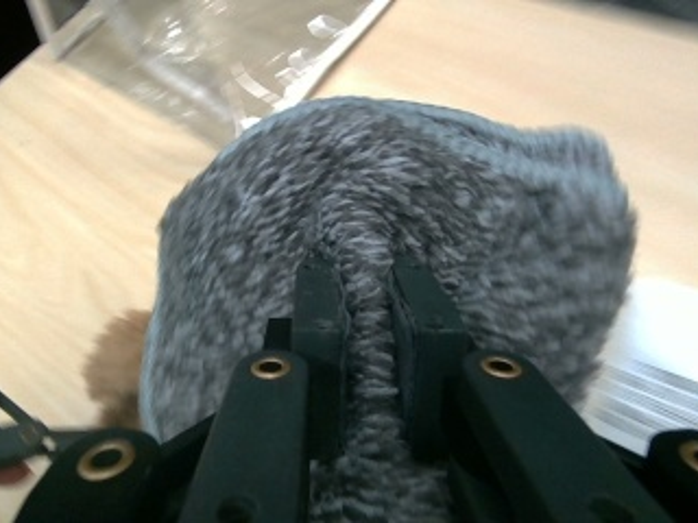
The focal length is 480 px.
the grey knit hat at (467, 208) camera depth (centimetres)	11.4
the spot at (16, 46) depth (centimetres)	44.7
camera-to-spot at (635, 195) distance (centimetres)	26.8
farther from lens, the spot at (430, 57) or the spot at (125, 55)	spot at (125, 55)
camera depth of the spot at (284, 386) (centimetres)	6.7
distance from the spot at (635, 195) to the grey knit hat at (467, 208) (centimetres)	20.1
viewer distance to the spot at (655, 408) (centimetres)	22.0
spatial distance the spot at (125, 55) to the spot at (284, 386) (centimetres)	41.6
